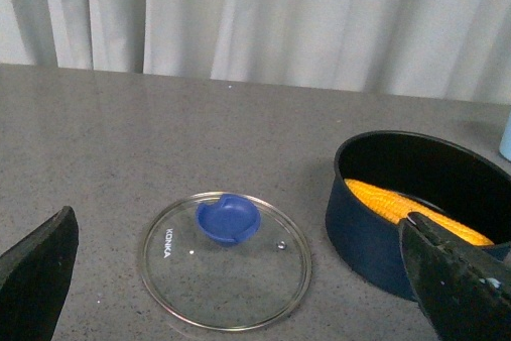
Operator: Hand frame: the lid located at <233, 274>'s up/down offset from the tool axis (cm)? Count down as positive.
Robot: +23.2
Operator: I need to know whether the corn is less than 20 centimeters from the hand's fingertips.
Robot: no
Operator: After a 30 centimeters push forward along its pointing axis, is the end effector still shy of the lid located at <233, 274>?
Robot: no
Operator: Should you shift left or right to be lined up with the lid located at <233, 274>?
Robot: right
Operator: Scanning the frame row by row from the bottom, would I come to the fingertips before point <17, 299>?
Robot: no
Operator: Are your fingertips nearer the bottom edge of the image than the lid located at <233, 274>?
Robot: no
